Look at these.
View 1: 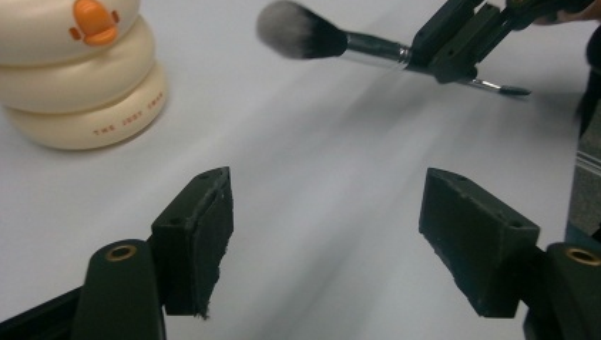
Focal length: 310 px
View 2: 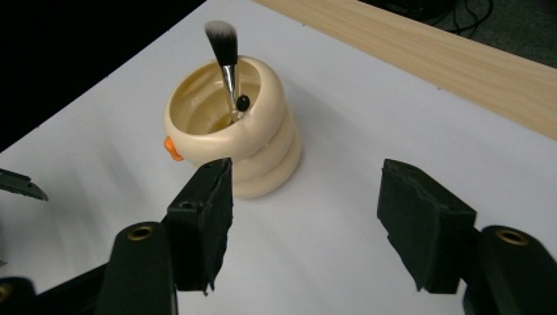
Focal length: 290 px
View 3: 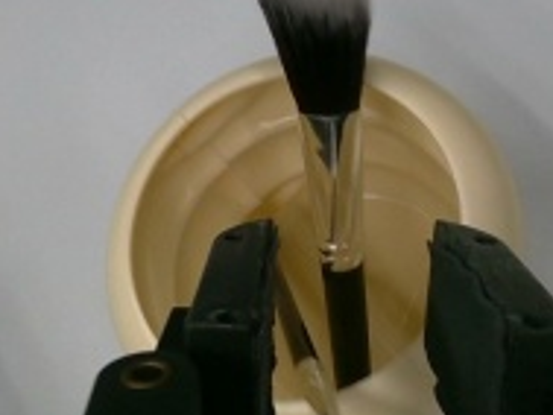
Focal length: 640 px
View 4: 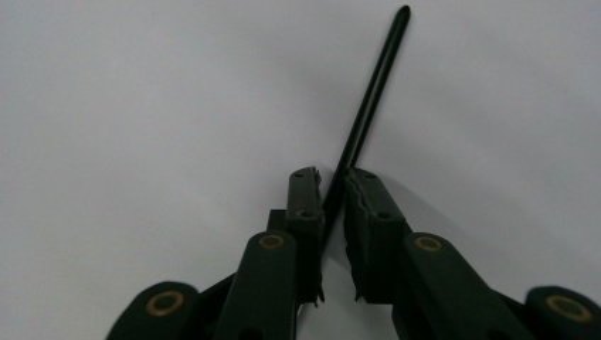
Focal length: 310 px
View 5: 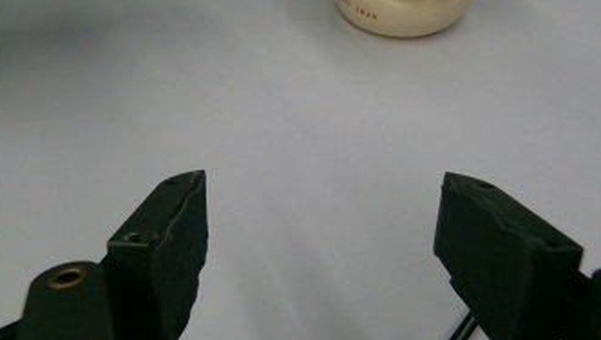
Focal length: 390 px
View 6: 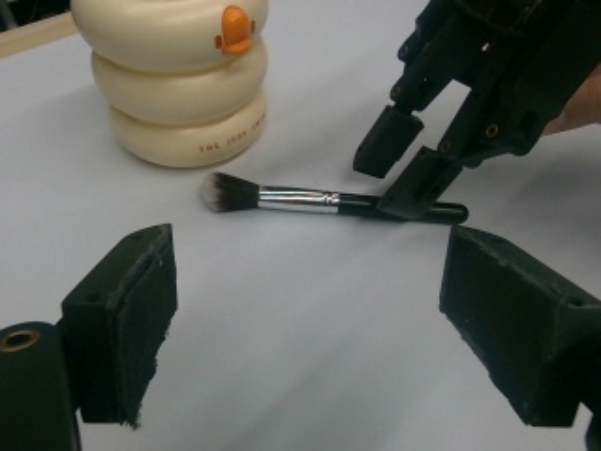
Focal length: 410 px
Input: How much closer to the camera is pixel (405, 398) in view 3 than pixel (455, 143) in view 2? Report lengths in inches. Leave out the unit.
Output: 5.0
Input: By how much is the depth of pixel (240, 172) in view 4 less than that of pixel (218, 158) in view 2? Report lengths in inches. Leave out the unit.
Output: 3.6
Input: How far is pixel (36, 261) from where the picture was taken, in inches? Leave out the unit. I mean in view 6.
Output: 8.0
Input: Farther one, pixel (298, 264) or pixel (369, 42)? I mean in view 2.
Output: pixel (369, 42)
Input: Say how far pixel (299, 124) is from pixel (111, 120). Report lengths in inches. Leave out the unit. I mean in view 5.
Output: 4.9
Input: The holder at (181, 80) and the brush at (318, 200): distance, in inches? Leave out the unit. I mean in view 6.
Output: 3.9
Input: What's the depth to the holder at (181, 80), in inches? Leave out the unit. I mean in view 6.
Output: 8.1
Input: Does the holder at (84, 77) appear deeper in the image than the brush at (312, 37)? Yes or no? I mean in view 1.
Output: Yes.
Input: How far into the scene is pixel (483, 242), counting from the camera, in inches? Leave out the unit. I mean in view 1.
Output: 2.9
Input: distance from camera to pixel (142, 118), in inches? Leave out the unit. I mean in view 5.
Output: 10.0
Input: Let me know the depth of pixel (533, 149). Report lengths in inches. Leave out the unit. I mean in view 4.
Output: 4.2
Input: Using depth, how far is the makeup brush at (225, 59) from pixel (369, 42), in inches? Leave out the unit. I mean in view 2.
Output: 9.2
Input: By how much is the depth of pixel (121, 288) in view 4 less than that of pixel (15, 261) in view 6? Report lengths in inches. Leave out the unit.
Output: 3.6
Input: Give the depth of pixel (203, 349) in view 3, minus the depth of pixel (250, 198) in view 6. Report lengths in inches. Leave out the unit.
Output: -6.2
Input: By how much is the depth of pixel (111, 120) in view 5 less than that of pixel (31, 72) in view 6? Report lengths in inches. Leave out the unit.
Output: 2.3
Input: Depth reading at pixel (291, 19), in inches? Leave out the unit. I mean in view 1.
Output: 5.5
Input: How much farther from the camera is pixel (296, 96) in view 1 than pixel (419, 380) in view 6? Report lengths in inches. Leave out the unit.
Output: 3.1
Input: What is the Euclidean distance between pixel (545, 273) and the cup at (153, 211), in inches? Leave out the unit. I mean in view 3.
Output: 5.4
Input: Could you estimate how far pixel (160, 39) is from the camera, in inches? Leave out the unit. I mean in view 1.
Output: 11.8
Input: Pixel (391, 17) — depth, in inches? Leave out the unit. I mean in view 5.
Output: 10.8
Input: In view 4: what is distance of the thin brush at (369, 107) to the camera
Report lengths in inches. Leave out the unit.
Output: 4.4
